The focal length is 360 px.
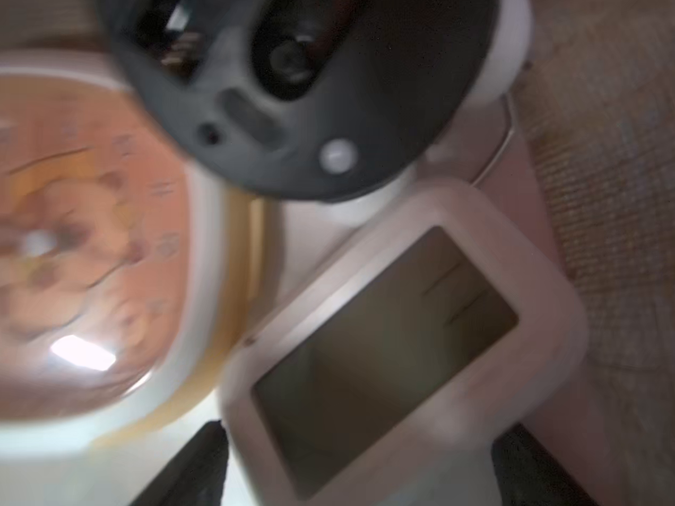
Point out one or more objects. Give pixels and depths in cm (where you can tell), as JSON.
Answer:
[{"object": "square alarm clock", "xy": [384, 347]}, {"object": "black-backed clock", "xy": [297, 66], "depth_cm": 6.5}, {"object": "orange-faced clock", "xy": [10, 249], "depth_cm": 9.3}]

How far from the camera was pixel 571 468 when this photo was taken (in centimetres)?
11.3

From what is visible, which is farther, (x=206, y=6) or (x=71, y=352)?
(x=71, y=352)

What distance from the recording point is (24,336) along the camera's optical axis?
0.095m

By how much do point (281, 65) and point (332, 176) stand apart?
0.021 metres

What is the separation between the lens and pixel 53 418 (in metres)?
0.092

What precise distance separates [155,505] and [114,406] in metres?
0.033

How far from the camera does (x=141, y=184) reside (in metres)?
0.094

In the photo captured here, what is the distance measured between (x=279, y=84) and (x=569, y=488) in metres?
0.091

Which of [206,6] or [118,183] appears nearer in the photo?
[206,6]

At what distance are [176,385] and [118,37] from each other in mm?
74

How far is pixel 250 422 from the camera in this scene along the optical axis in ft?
0.297

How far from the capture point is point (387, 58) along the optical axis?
0.062m

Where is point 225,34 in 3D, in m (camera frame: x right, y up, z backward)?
(-0.020, 0.036, -0.063)

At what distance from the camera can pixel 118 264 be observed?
9.5 cm

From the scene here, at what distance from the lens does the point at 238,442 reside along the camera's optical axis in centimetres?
9.1

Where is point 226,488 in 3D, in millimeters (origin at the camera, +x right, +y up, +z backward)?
(-36, -71, -117)

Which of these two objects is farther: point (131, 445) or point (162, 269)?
point (131, 445)
